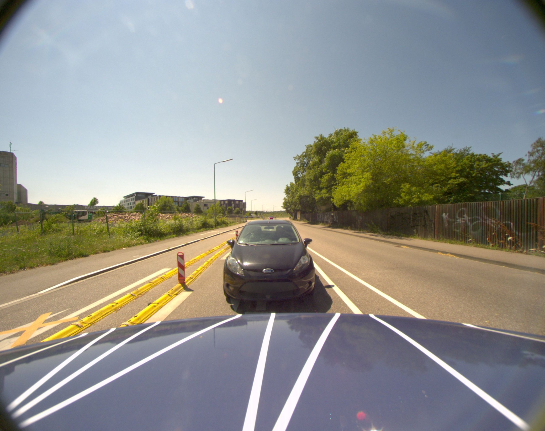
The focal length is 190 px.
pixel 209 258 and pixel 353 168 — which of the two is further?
pixel 353 168

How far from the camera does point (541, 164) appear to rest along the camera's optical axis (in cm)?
4620

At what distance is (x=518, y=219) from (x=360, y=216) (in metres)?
11.7

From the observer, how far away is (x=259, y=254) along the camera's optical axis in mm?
3711

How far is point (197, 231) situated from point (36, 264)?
12.7 metres

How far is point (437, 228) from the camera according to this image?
10873 millimetres

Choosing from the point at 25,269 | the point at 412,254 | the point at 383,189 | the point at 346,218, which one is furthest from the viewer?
the point at 346,218

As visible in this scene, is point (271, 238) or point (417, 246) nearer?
point (271, 238)

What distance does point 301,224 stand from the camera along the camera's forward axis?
3432 centimetres

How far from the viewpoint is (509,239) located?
7510 millimetres

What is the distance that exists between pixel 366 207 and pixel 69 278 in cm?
1813

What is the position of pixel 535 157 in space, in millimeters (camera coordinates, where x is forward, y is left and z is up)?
(45997, -62836, 14318)

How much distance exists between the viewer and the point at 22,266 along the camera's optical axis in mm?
5723

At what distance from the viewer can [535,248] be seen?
7000 millimetres

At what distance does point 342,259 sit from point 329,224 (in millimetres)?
20164

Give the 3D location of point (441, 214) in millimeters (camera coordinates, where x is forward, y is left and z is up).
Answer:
(10611, -9317, 172)

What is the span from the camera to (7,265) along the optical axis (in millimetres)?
5853

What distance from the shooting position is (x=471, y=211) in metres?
9.15

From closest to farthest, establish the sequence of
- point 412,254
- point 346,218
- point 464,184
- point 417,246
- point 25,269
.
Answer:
1. point 25,269
2. point 412,254
3. point 417,246
4. point 346,218
5. point 464,184

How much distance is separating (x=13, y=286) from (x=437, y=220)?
1697 centimetres

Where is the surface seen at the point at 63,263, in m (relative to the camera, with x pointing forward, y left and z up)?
(6.75, 7.40, -1.62)

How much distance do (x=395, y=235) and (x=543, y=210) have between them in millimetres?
7061

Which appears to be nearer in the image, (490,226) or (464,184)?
(490,226)
